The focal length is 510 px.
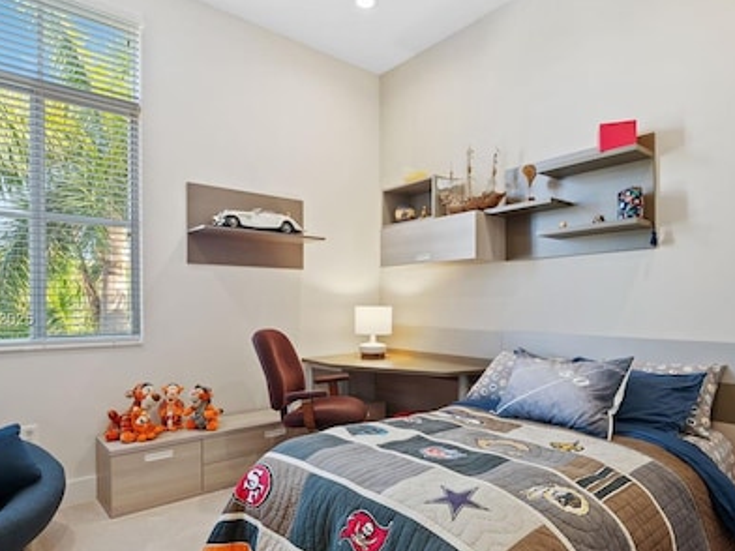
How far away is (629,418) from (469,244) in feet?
5.17

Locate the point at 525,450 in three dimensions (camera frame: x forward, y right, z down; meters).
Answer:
(1.94, 0.63, 0.69)

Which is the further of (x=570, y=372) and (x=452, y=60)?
(x=452, y=60)

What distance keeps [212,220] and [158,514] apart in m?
1.95

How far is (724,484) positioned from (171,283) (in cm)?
332

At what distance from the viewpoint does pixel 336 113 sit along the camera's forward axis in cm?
458

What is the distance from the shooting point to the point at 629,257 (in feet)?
9.74

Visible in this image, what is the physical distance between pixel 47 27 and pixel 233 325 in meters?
2.14

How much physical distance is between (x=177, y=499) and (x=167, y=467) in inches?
8.4

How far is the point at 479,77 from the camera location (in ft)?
13.0

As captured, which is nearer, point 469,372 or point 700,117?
point 700,117

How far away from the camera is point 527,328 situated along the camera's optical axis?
11.4 ft

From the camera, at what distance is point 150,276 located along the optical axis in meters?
3.53

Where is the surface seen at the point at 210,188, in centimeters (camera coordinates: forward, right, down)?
(382, -111, -61)

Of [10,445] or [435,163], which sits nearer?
[10,445]

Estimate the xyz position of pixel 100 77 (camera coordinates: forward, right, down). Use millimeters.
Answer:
(3485, -1684, -1235)

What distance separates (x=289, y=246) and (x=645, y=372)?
2716 millimetres

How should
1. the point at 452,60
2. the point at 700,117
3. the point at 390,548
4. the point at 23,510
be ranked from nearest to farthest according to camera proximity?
the point at 390,548
the point at 23,510
the point at 700,117
the point at 452,60

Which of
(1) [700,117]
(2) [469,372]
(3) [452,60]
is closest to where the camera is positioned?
(1) [700,117]

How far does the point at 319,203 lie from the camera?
4.40m

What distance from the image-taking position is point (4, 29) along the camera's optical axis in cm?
318

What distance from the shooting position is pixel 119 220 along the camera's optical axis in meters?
3.48

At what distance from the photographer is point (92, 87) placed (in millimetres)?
3449
